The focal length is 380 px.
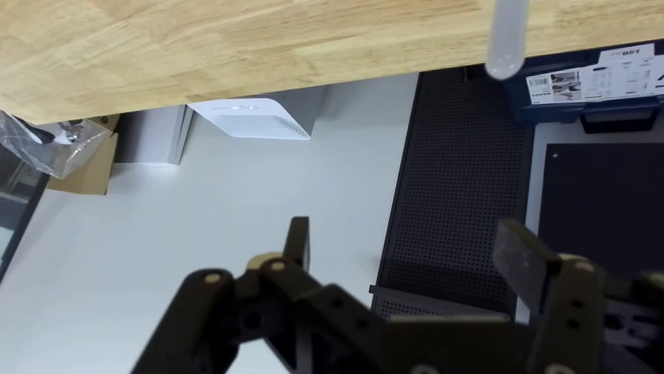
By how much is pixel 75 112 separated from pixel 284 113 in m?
0.483

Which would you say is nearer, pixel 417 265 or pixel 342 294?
pixel 342 294

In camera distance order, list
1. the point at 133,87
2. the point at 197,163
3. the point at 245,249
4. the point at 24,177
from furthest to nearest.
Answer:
1. the point at 24,177
2. the point at 197,163
3. the point at 245,249
4. the point at 133,87

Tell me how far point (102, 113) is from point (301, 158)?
0.566 meters

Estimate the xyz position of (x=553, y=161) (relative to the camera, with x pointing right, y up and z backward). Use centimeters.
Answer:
(44.7, 5.6, -77.3)

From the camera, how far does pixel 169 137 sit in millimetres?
1555

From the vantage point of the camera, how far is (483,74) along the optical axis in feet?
2.775

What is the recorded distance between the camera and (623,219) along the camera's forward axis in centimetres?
68.8

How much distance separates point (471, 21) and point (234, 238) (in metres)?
1.074

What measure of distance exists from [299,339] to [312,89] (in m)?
1.098

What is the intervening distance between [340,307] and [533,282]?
79 mm

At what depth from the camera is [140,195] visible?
1624mm

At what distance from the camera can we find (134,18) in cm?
45.7

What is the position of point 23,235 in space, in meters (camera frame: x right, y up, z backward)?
(-1.720, -0.255, -2.109)

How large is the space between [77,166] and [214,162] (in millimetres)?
883

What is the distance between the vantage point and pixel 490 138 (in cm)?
90.7

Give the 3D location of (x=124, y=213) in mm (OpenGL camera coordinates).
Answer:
(-903, -107, -1641)

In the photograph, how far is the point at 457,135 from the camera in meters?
0.950

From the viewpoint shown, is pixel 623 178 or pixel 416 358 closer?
pixel 416 358

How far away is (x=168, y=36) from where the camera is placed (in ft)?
1.569

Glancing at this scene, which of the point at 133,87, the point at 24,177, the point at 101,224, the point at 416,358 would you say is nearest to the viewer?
the point at 416,358

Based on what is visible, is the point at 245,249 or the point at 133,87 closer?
the point at 133,87

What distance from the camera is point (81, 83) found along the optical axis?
0.686 metres
